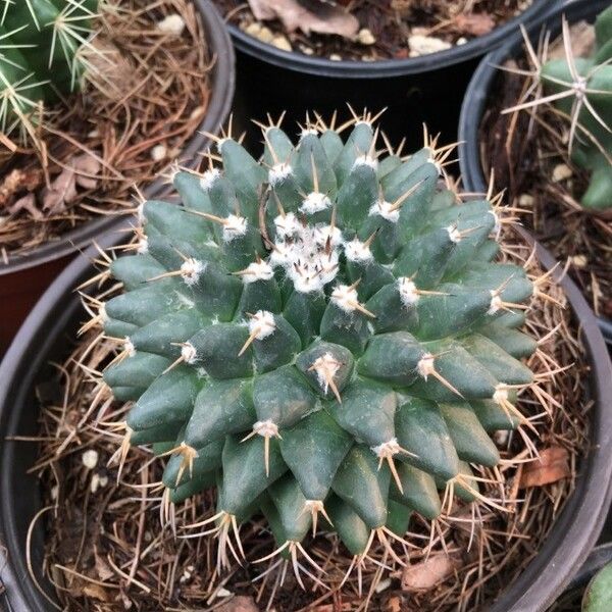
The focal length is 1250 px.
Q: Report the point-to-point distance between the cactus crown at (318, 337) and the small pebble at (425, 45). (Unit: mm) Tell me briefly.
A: Approximately 206 mm.
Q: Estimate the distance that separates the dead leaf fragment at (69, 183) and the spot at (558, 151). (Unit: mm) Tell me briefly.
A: 166 mm
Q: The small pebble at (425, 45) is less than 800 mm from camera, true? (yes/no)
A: yes
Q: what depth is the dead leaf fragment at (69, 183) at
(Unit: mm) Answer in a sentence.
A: It's about 395 mm away.
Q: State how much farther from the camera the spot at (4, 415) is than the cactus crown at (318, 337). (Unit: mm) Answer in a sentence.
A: It's 63 mm deeper.
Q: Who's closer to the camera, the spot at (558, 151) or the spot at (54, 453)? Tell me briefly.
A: Going with the spot at (54, 453).
